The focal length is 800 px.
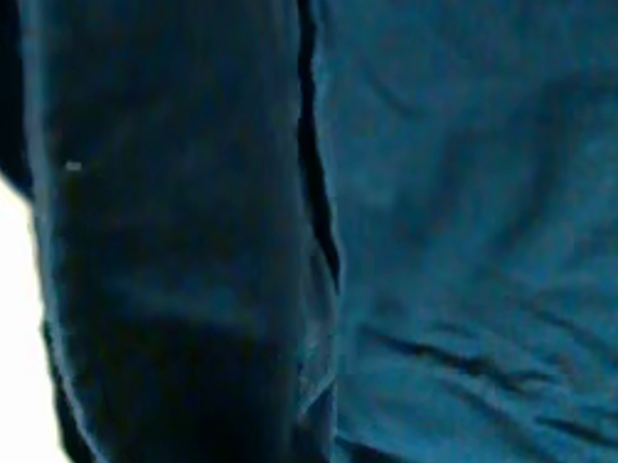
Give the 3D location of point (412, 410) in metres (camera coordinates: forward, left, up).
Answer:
(0.321, -0.040, -0.070)

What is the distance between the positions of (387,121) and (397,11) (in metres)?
0.040

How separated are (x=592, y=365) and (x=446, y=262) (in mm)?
66

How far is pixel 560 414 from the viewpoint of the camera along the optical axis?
1.024 feet

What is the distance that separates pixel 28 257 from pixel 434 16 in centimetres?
19.7

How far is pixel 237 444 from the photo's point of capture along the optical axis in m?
0.086

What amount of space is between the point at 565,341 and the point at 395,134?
9.9 centimetres

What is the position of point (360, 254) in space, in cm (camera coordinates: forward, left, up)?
(30.8, -1.9, -0.9)

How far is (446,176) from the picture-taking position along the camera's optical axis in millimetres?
293

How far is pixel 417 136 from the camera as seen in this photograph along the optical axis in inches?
11.46

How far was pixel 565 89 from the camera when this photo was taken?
0.902 ft

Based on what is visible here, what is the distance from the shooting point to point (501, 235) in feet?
0.966

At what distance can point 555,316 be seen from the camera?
30.2 cm

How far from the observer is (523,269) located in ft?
0.975

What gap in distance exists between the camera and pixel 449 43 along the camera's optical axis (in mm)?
279

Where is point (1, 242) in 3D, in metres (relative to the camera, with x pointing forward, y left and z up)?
(0.340, 0.134, -0.005)

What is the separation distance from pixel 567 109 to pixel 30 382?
0.256m

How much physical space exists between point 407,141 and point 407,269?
4.9cm
